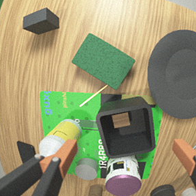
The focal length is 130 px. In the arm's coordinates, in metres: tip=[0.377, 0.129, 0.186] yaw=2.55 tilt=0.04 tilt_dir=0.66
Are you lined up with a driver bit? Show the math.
Driver bit: pixel (93, 95)
Going straight down, the gripper lands at: (122, 110)
Error right in the image ~ -0.063 m
Error up in the image ~ 0.013 m
Image right, in the arm's axes = (cos(yaw), sin(yaw)) = (cos(2.55), sin(2.55)) = (-0.830, 0.558)
Image up, in the arm's axes = (-sin(yaw), cos(yaw)) = (-0.558, -0.830)
Move = error right * image right + error up * image up = -0.063 * (-0.830, 0.558) + 0.013 * (-0.558, -0.830) = (0.045, -0.046) m
Target = tip + move = (0.377, 0.129) + (0.045, -0.046) = (0.422, 0.083) m
Length of the move = sqrt(0.045**2 + (-0.046)**2) = 0.064 m
Lined up (within 0.02 m)? 0.064 >= 0.02, so no
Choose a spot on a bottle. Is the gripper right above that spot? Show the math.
Bottle: pixel (60, 137)
Going straight down, the gripper lands at: (122, 110)
Error right in the image ~ -0.116 m
Error up in the image ~ -0.051 m
Image right, in the arm's axes = (cos(yaw), sin(yaw)) = (cos(2.55), sin(2.55)) = (-0.830, 0.558)
Image up, in the arm's axes = (-sin(yaw), cos(yaw)) = (-0.558, -0.830)
Move = error right * image right + error up * image up = -0.116 * (-0.830, 0.558) + (-0.051) * (-0.558, -0.830) = (0.125, -0.022) m
Target = tip + move = (0.377, 0.129) + (0.125, -0.022) = (0.502, 0.107) m
Length of the move = sqrt(0.125**2 + (-0.022)**2) = 0.127 m
Lined up (within 0.02 m)? 0.127 >= 0.02, so no
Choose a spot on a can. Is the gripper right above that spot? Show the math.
Can: pixel (123, 176)
Going straight down, the gripper lands at: (122, 110)
Error right in the image ~ 0.003 m
Error up in the image ~ -0.120 m
Image right, in the arm's axes = (cos(yaw), sin(yaw)) = (cos(2.55), sin(2.55)) = (-0.830, 0.558)
Image up, in the arm's axes = (-sin(yaw), cos(yaw)) = (-0.558, -0.830)
Move = error right * image right + error up * image up = 0.003 * (-0.830, 0.558) + (-0.120) * (-0.558, -0.830) = (0.064, 0.101) m
Target = tip + move = (0.377, 0.129) + (0.064, 0.101) = (0.441, 0.230) m
Length of the move = sqrt(0.064**2 + 0.101**2) = 0.120 m
Lined up (within 0.02 m)? 0.120 >= 0.02, so no
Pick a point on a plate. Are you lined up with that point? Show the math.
Plate: pixel (184, 74)
Going straight down, the gripper lands at: (122, 110)
Error right in the image ~ 0.148 m
Error up in the image ~ 0.066 m
Image right, in the arm's axes = (cos(yaw), sin(yaw)) = (cos(2.55), sin(2.55)) = (-0.830, 0.558)
Image up, in the arm's axes = (-sin(yaw), cos(yaw)) = (-0.558, -0.830)
Move = error right * image right + error up * image up = 0.148 * (-0.830, 0.558) + 0.066 * (-0.558, -0.830) = (-0.160, 0.028) m
Target = tip + move = (0.377, 0.129) + (-0.160, 0.028) = (0.217, 0.157) m
Length of the move = sqrt((-0.160)**2 + 0.028**2) = 0.162 m
Lined up (within 0.02 m)? 0.162 >= 0.02, so no
